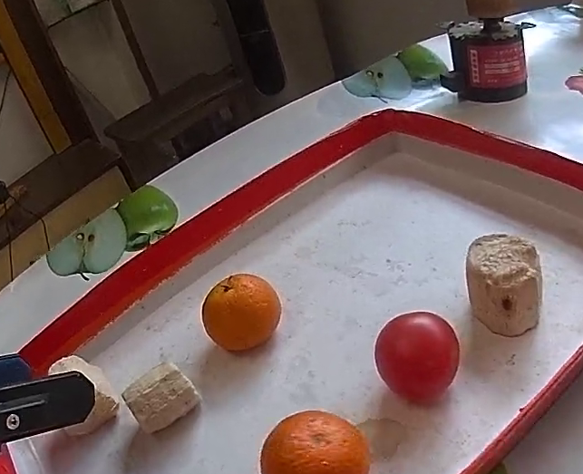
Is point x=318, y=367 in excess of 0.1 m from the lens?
Yes
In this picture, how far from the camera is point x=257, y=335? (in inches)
10 in
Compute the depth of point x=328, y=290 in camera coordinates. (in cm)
27 cm
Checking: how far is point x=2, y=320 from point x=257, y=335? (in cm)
20 cm
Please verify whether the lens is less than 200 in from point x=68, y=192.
Yes
